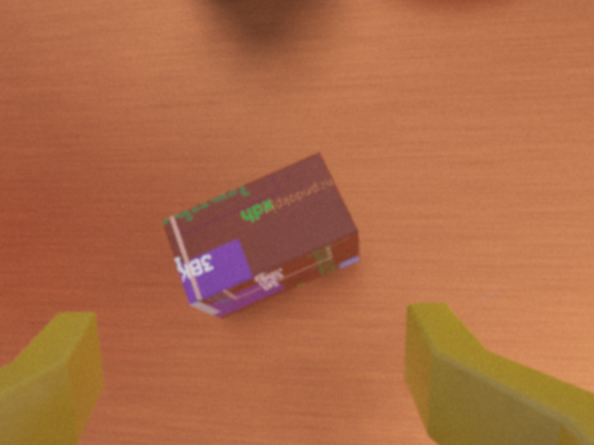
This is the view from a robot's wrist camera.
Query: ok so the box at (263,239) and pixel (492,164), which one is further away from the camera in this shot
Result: pixel (492,164)
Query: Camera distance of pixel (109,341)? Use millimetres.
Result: 255 millimetres
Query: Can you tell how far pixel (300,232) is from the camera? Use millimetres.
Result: 205 millimetres
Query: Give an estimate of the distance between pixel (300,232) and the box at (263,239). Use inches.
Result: 0.6 inches
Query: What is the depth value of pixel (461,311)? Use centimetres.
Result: 24.2 centimetres
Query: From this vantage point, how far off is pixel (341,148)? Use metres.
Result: 0.268 metres
